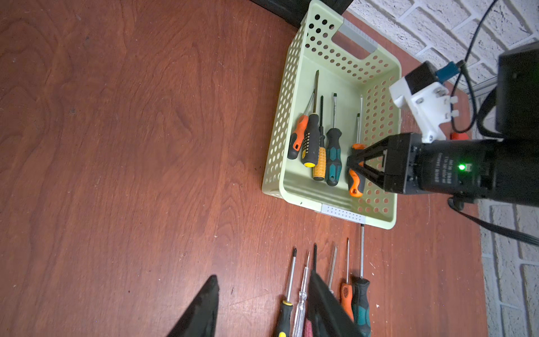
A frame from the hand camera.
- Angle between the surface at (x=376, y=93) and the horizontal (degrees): 82
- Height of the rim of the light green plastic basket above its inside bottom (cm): 8.1
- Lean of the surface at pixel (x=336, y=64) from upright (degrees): 8
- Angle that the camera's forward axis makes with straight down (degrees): 25
